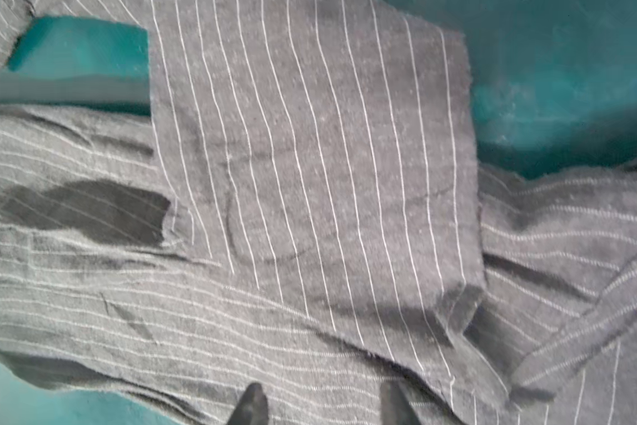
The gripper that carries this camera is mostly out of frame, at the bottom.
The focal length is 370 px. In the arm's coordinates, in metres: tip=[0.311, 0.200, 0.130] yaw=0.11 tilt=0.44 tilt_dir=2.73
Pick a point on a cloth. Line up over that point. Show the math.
Cloth: pixel (287, 237)
Going straight down, the gripper lands at: (385, 250)
Error right in the image ≈ -0.051 m
Error up in the image ≈ 0.000 m
Image right, in the arm's axes = (cos(yaw), sin(yaw)) = (cos(0.11), sin(0.11)) = (0.994, 0.110)
Image up, in the arm's axes = (-sin(yaw), cos(yaw)) = (-0.110, 0.994)
Move = error right · image right + error up · image up = -0.051 · (0.994, 0.110) + 0.000 · (-0.110, 0.994) = (-0.051, -0.006) m
New position = tip + move = (0.311, 0.200) + (-0.051, -0.006) = (0.260, 0.194) m
Distance to move = √((-0.051)² + (-0.006)²) = 0.051 m
Lined up before the move (within 0.02 m)? 0.051 ≥ 0.02, so no
